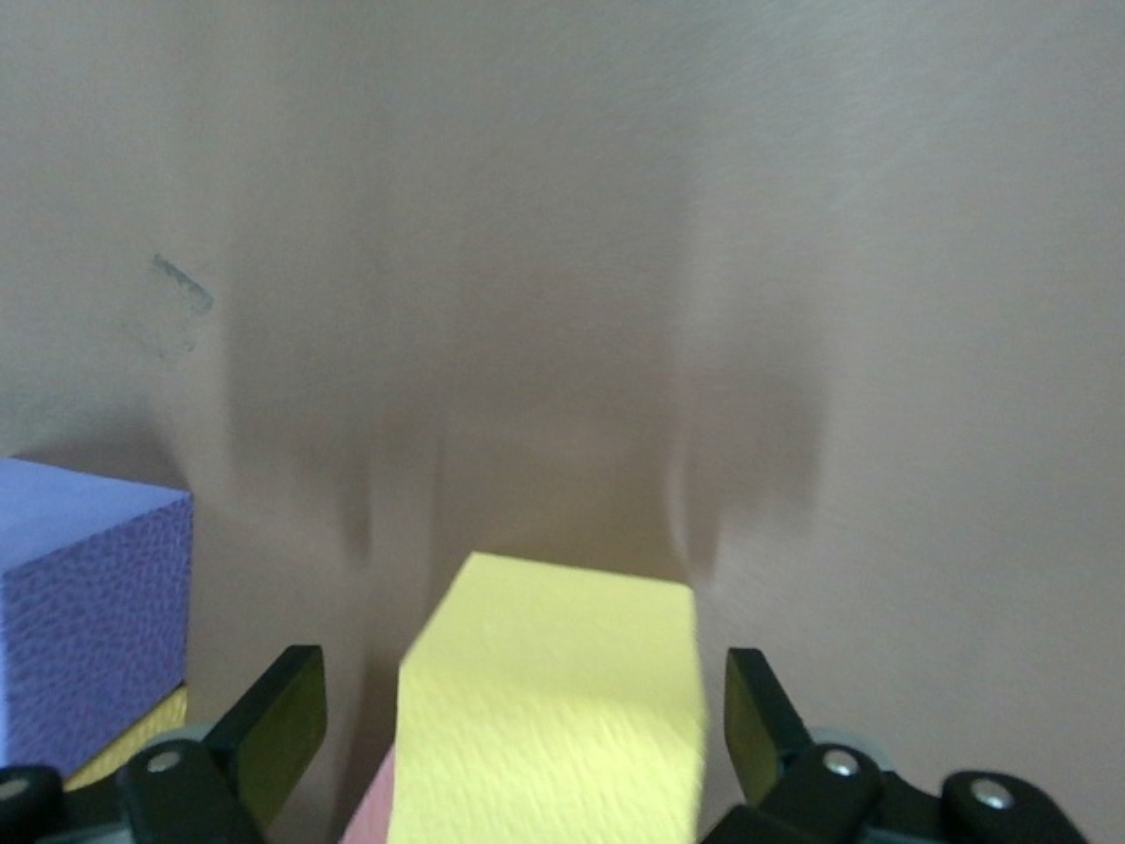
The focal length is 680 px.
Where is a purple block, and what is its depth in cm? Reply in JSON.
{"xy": [88, 616], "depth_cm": 16.2}
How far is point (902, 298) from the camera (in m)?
0.166
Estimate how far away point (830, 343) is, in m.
0.170
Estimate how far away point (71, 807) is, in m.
0.100
